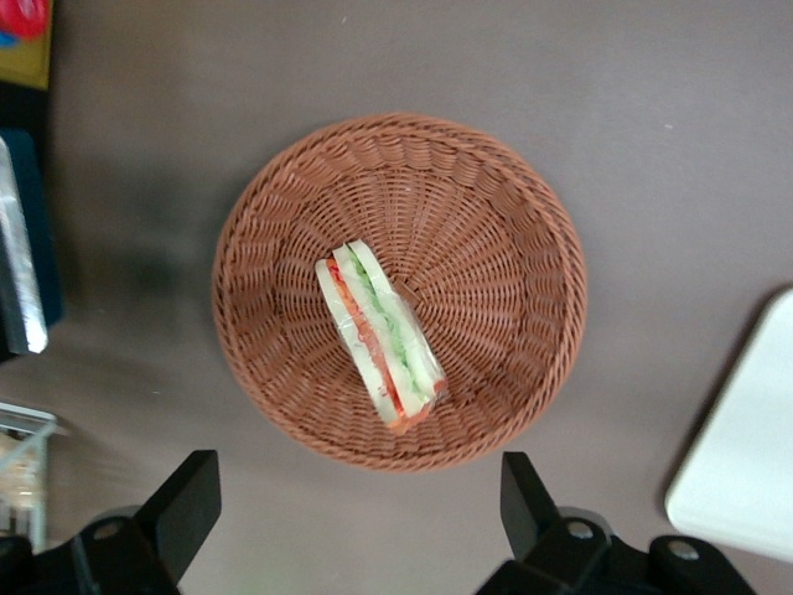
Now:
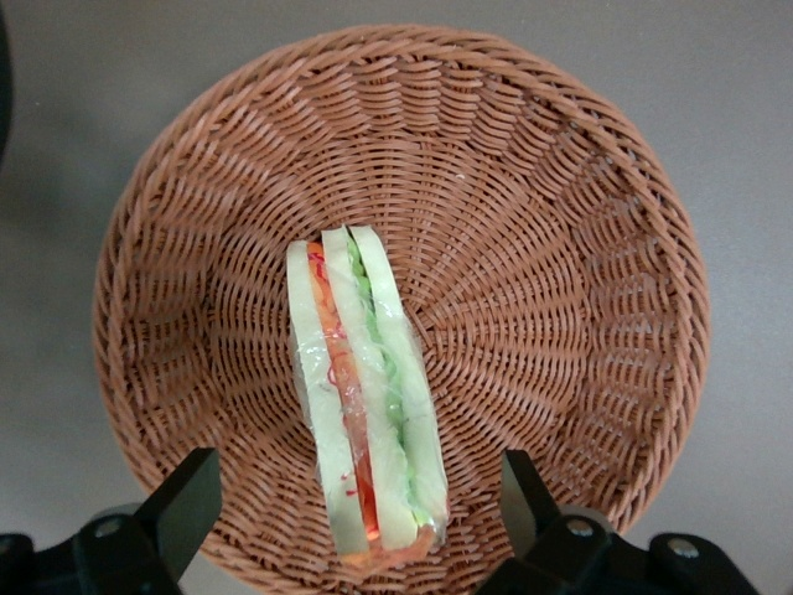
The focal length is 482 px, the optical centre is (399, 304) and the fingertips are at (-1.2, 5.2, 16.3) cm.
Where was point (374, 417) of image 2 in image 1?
[387, 354]
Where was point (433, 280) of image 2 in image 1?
[409, 260]
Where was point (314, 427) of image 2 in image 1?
[357, 365]
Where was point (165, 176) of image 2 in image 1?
[246, 222]
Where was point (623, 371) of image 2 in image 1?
[541, 326]
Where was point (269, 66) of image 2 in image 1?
[299, 149]
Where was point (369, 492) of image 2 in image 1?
[394, 392]
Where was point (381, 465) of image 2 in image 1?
[396, 378]
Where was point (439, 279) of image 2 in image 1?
[412, 259]
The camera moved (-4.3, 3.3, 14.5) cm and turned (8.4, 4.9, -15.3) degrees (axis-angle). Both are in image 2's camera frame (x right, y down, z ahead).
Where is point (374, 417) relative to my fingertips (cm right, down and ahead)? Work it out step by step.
In image 1: (387, 354)
Lens distortion: small
With the camera's turn undone = (387, 354) rotated by (-8.4, -4.9, 15.3) degrees = (322, 416)
Shift in x = 322 − 374 = -52 px
Pixels from centre = 322 − 399 = -77 px
Depth = (focal length × move right − pixels from centre × move ahead) ÷ shift = (482 × (-4.3) − (-77) × 14.5) ÷ (-52) = (-2072.6 − (-1116.5)) ÷ (-52) = -956.1 ÷ (-52) = 18.4 cm
Right of the camera = (x − centre x) × depth ÷ focal length = (374 − 399) × 18.4 ÷ 482 = -1.0 cm
Down from the camera = (y − centre y) × depth ÷ focal length = (417 − 304) × 18.4 ÷ 482 = 4.3 cm
From the fingertips = (right, down, depth) − fingertips = (-1.0, 4.3, 18.4) − (-1.2, 5.2, 16.3) = (0.2, -0.9, 2.1) cm
If I closed now, would that point be between the fingertips? no
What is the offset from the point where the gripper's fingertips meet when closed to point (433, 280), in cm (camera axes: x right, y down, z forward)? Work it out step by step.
In image 1: (409, 260)
Lens distortion: small
With the camera's turn undone = (409, 260) rotated by (-8.4, -4.9, 15.3) degrees = (370, 329)
Shift in x = 370 − 433 = -63 px
Pixels from centre = 370 − 399 = -29 px
Depth = (focal length × move right − pixels from centre × move ahead) ÷ shift = (482 × (-4.3) − (-29) × 14.5) ÷ (-63) = (-2072.6 − (-420.5)) ÷ (-63) = -1652.1 ÷ (-63) = 26.2 cm
Right of the camera = (x − centre x) × depth ÷ focal length = (433 − 399) × 26.2 ÷ 482 = 1.8 cm
Down from the camera = (y − centre y) × depth ÷ focal length = (280 − 304) × 26.2 ÷ 482 = -1.3 cm
From the fingertips = (right, down, depth) − fingertips = (1.8, -1.3, 26.2) − (-1.2, 5.2, 16.3) = (3.0, -6.5, 9.9) cm
If I closed now, would that point be between the fingertips? no
